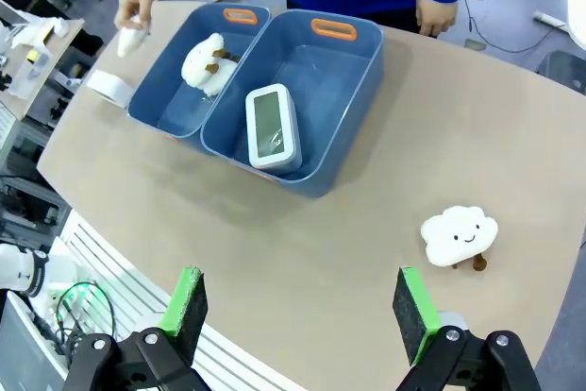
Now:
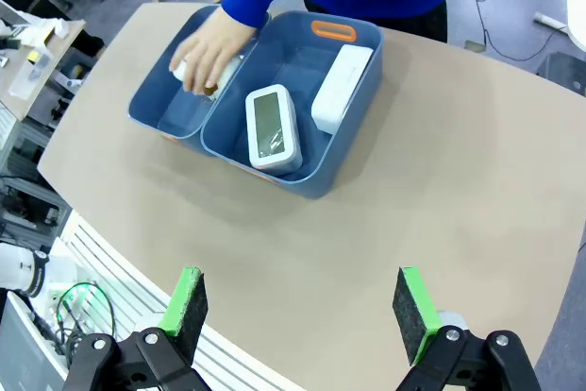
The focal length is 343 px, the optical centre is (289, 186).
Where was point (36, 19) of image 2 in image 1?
[35, 18]
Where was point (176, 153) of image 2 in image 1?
[177, 152]
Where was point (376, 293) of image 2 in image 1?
[376, 292]
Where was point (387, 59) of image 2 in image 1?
[388, 57]
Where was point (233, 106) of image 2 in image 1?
[233, 105]
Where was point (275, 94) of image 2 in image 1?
[275, 94]
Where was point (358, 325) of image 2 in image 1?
[358, 325]
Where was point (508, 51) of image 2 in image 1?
[508, 49]
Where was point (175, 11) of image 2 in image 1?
[174, 10]
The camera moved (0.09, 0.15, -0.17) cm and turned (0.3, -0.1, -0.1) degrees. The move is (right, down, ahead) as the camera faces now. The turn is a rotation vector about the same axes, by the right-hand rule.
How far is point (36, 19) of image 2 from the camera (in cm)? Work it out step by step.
Same point in image 1: (35, 18)
Lens distortion: too large to triangulate
Estimated depth ≈ 146.3 cm
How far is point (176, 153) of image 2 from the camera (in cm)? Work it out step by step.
Same point in image 1: (177, 152)
Lens distortion: small
With the camera's turn undone = (177, 152) rotated by (-0.3, 0.1, 0.1) degrees = (178, 154)
Shift in x = 178 - 176 = 2 px, too small to triangulate
Estimated depth ≈ 62.4 cm
